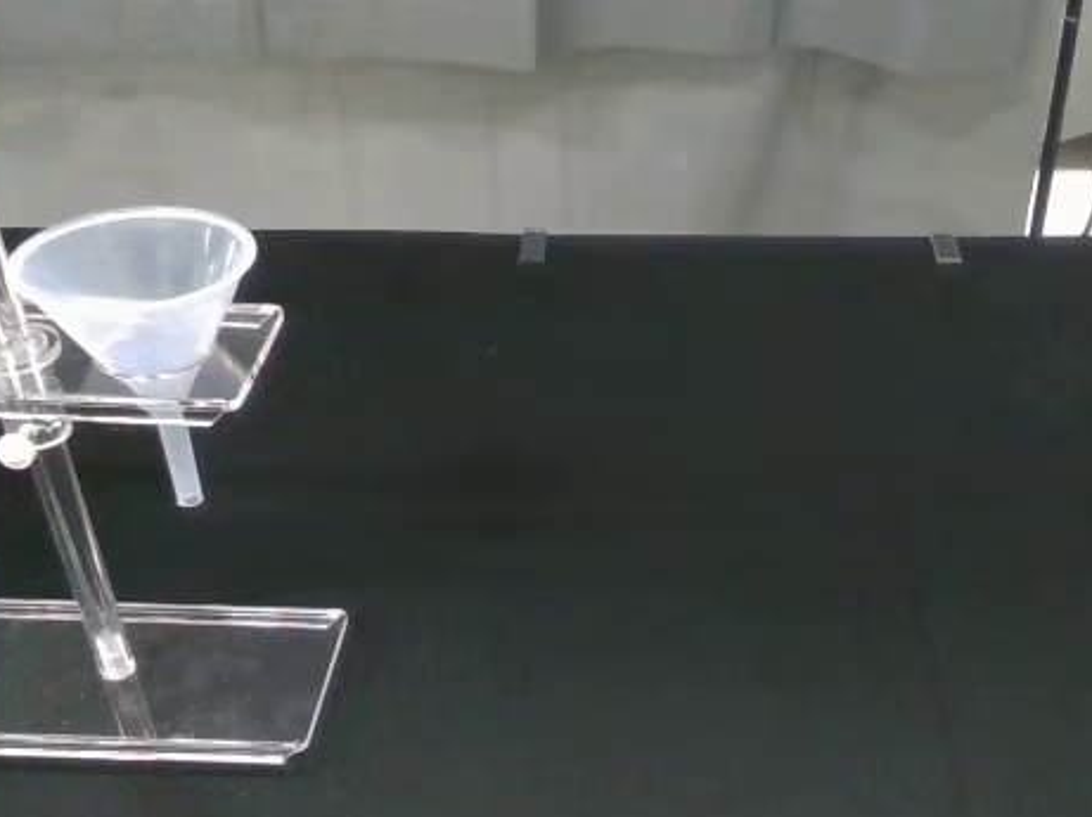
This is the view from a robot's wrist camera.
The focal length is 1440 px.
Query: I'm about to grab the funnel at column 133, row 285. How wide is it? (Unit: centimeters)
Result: Probably around 7.9 centimeters.
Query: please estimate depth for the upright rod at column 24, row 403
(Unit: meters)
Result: The depth is 0.552 meters.
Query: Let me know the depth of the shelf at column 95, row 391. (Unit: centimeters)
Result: Approximately 55.6 centimeters.
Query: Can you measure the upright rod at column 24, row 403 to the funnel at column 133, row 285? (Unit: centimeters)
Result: Approximately 6.4 centimeters.
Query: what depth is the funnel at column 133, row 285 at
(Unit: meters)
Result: Estimated at 0.577 meters.
